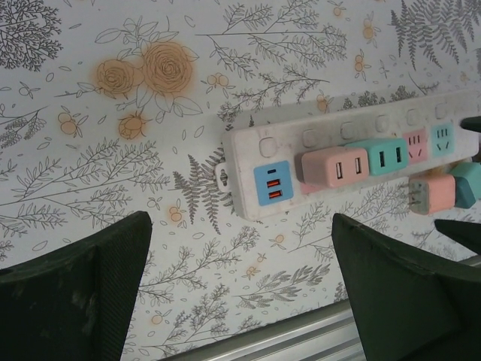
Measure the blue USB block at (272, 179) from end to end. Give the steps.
Physical size: about 3.3 cm
Edges: (270, 164), (277, 202)
Apparent size = sqrt((277 - 270)^2 + (202 - 164)^2) = 39 px
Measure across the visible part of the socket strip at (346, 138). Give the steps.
Physical size: about 7.6 cm
Edges: (342, 111), (356, 189)
Apparent size = sqrt((356 - 342)^2 + (189 - 111)^2) = 79 px
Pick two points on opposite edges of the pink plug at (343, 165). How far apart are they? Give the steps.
Physical size: about 4.9 cm
Edges: (303, 171), (367, 163)
Apparent size = sqrt((367 - 303)^2 + (171 - 163)^2) = 64 px
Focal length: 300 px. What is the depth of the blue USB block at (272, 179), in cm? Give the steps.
Depth = focal length * physical size / apparent size = 300 * 3.3 / 39 = 25.4 cm
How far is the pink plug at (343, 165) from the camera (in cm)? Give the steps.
Depth = focal length * physical size / apparent size = 300 * 4.9 / 64 = 23.0 cm
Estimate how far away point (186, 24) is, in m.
0.243
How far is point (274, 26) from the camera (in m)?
0.270
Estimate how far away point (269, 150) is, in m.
0.248
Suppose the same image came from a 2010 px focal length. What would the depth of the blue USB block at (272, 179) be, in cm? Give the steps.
Depth = focal length * physical size / apparent size = 2010 * 3.3 / 39 = 170.1 cm
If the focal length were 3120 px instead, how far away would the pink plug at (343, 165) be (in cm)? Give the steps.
Depth = focal length * physical size / apparent size = 3120 * 4.9 / 64 = 238.9 cm
